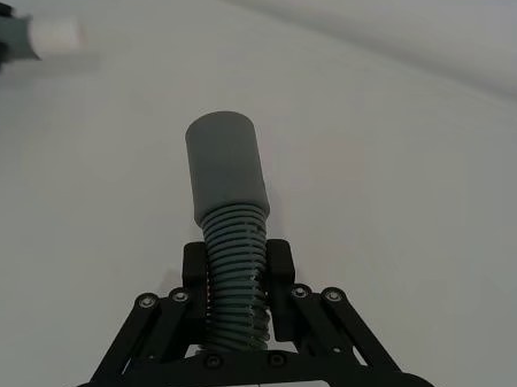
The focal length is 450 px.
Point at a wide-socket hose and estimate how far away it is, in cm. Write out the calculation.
Location: (234, 278)
Edge pixels: (202, 233), (265, 228)
Span in the image = sqrt((265 - 202)^2 + (233 - 228)^2) = 63 px
Physical span ≈ 2.4 cm
Depth = focal length * physical span / span in the image = 450 * 2.4 / 63 = 17.1 cm
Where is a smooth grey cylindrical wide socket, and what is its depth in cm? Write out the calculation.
Location: (223, 168)
Edge pixels: (190, 171), (259, 161)
Span in the image = sqrt((259 - 190)^2 + (171 - 161)^2) = 70 px
Physical span ≈ 2.8 cm
Depth = focal length * physical span / span in the image = 450 * 2.8 / 70 = 18.0 cm
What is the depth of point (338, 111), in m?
0.294
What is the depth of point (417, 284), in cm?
22.5
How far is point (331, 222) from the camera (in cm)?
24.8
